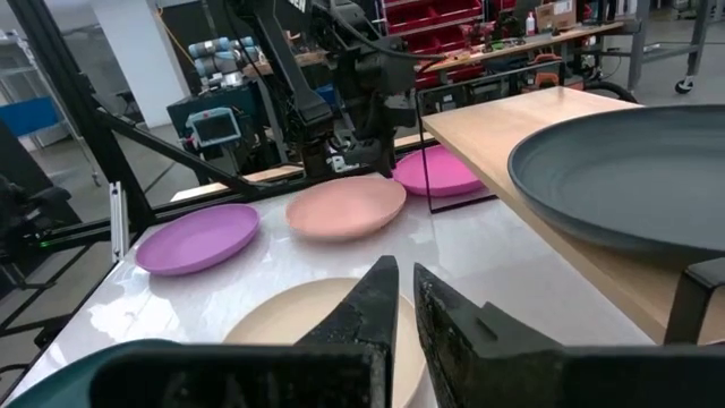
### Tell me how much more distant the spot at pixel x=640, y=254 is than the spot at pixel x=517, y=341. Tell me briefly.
Just about 9.6 centimeters.

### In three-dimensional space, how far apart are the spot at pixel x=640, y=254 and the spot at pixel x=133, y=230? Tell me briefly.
About 75.2 centimeters.

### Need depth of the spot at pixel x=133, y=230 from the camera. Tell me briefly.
It's roughly 67.0 centimeters from the lens.

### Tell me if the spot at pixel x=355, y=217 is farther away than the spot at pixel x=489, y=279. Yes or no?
Yes.

